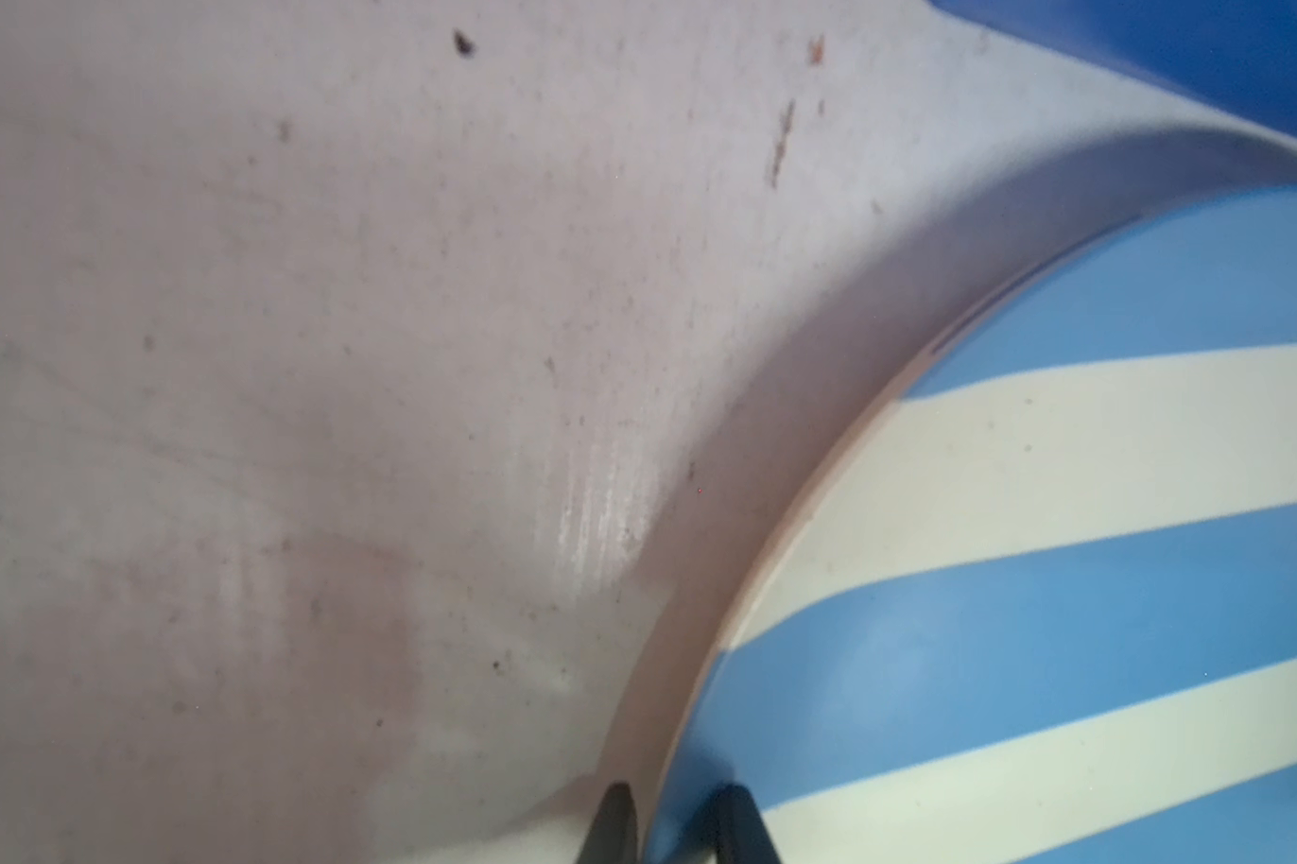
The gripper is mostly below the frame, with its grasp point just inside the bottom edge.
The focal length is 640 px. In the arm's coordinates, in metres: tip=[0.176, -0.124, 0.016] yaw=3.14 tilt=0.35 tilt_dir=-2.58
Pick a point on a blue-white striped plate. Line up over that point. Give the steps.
Blue-white striped plate: at (1109, 598)
Where the gripper would land: (671, 831)
Offset right in the image ≈ 0.075 m
Offset up in the image ≈ 0.025 m
Image right, in the arm's axes = (cos(yaw), sin(yaw)) = (cos(3.14), sin(3.14)) = (-1.000, 0.002)
Image up, in the arm's axes = (-sin(yaw), cos(yaw)) = (-0.002, -1.000)
Move = offset right × image right + offset up × image up = 0.075 × (-1.000, 0.002) + 0.025 × (-0.002, -1.000) = (-0.075, -0.025) m
Target = tip + move = (0.176, -0.124) + (-0.075, -0.025) = (0.101, -0.149) m
Distance to move = √((-0.075)² + (-0.025)²) = 0.079 m
Lined up before the move (within 0.02 m)? 0.079 ≥ 0.02, so no
